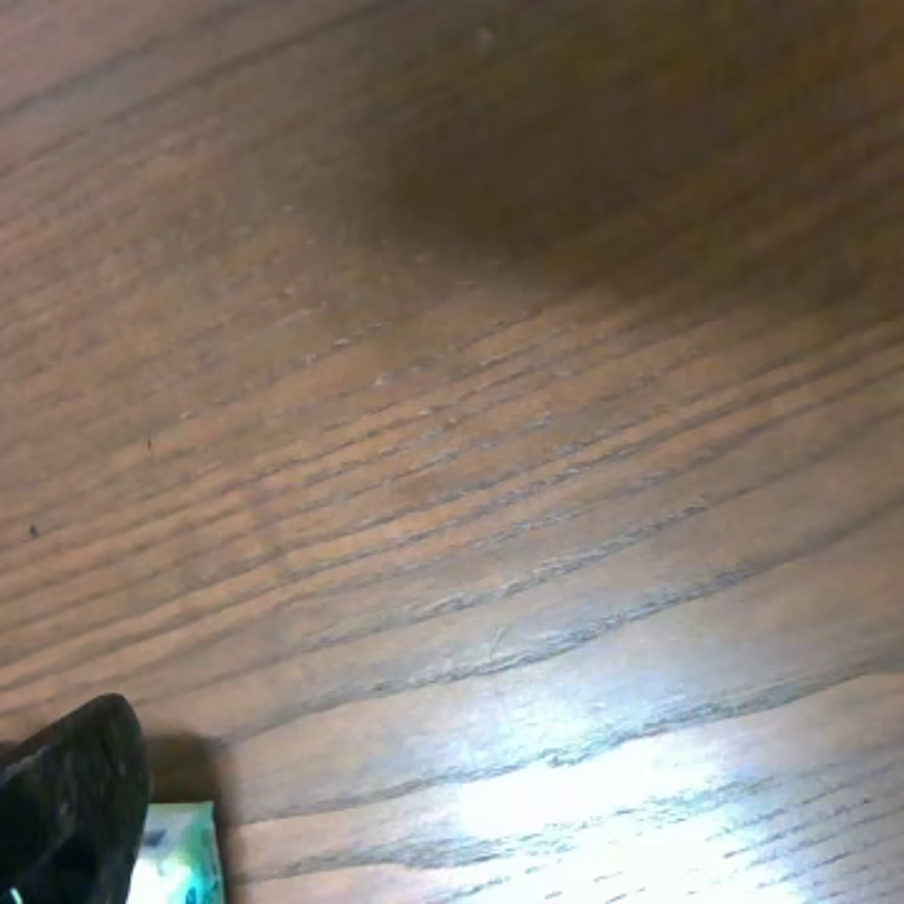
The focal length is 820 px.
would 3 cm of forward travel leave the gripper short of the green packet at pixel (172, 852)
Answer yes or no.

Yes.

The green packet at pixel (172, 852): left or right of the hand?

Left.

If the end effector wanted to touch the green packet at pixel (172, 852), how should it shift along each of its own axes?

Left: 8.1 cm; down: 8.6 cm; forward: 5.4 cm.

